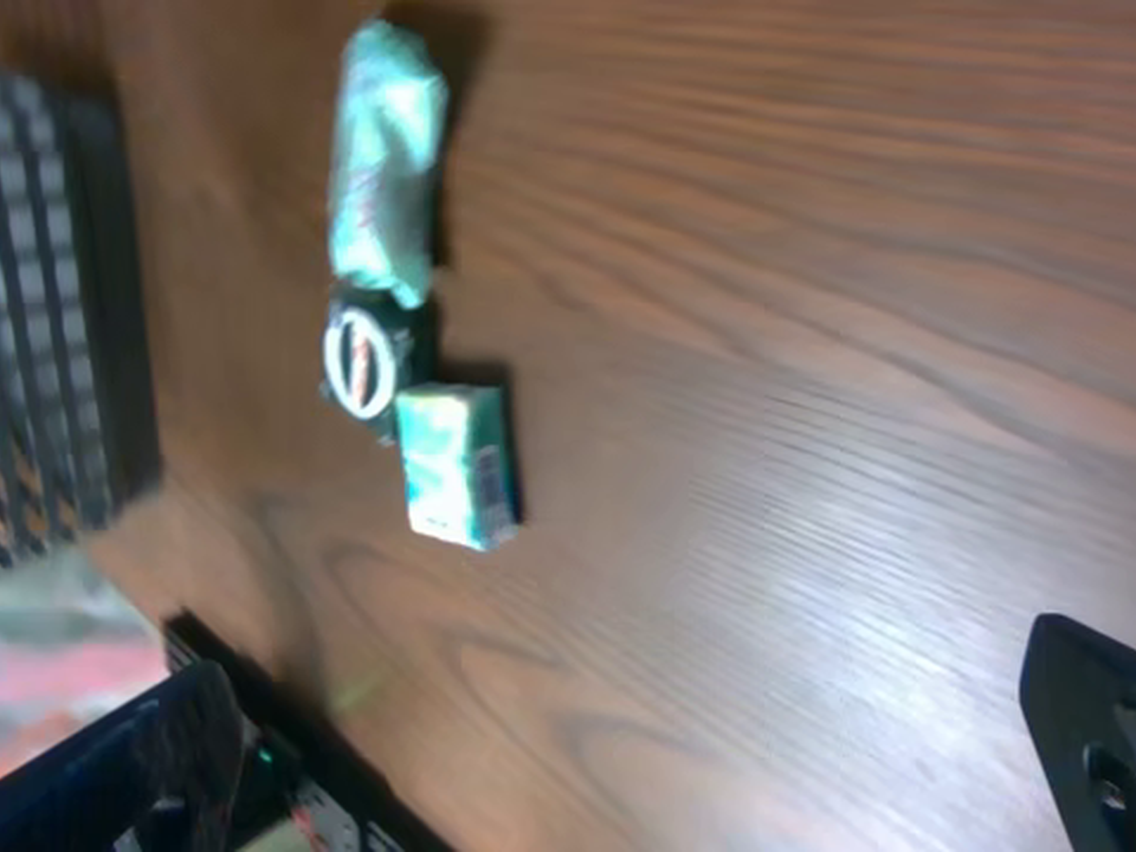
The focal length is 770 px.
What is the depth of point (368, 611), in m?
0.498
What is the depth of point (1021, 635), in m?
0.247
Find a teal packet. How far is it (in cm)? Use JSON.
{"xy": [453, 415], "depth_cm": 35.1}
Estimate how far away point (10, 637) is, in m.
0.967
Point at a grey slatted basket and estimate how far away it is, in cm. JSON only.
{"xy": [5, 417], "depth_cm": 53.0}
